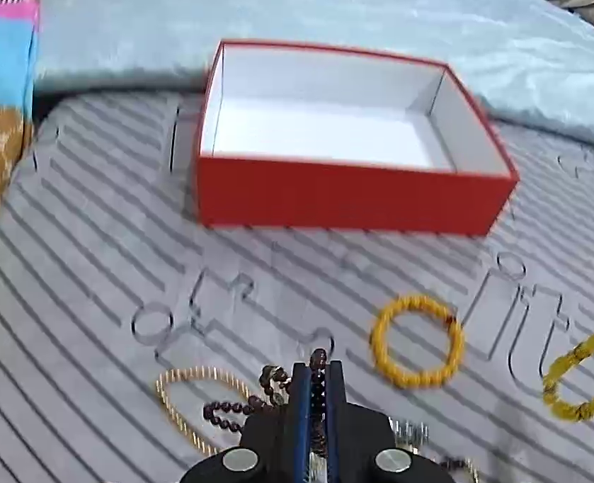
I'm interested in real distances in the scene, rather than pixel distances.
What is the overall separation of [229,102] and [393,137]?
166 millimetres

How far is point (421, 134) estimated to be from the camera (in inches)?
16.56

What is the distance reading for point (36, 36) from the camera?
408 mm

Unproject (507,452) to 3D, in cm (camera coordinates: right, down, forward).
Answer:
(12.7, 12.8, 22.0)

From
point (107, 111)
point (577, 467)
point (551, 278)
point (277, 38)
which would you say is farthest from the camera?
point (277, 38)

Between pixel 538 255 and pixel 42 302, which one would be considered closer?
pixel 42 302

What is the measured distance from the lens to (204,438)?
212mm

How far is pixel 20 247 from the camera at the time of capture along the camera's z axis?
10.76 inches

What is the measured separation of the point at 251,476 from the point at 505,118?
0.50 meters

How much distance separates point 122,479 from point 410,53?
0.51 m

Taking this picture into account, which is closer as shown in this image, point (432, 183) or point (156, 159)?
point (432, 183)

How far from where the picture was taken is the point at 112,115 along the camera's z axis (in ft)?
1.27

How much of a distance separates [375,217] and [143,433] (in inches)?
8.31

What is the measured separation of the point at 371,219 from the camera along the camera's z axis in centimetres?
31.3

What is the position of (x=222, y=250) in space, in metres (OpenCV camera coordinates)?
(-0.051, 0.006, 0.297)

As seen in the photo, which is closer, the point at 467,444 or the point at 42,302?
the point at 467,444

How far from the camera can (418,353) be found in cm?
26.1

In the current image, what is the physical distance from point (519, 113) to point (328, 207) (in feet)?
1.03

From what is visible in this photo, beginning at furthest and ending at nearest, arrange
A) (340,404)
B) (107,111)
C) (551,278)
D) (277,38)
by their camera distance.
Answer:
(277,38) → (107,111) → (551,278) → (340,404)

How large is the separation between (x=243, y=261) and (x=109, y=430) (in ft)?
0.46

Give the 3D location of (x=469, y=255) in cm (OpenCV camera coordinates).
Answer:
(13.3, 1.0, 31.9)

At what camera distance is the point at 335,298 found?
0.28 meters

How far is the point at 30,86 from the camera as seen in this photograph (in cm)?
37.3
